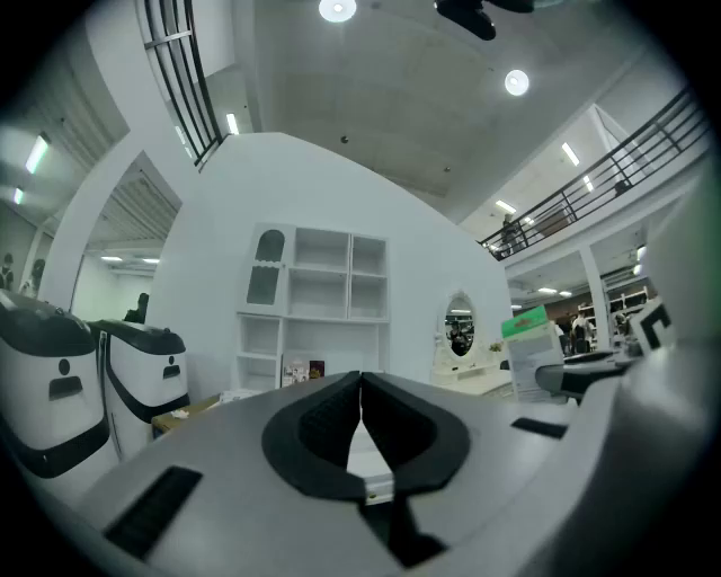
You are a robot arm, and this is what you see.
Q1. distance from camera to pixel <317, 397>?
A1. roughly 0.07 m

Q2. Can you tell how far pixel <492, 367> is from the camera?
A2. roughly 1.37 m

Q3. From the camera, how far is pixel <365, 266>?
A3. roughly 1.47 m

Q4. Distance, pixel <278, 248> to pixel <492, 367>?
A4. roughly 2.21 m

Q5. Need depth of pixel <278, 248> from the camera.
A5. roughly 1.09 m

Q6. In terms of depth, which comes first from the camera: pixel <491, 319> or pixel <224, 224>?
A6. pixel <224, 224>

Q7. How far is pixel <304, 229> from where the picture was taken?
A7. roughly 1.19 m

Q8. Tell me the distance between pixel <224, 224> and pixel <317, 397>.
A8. roughly 1.85 m

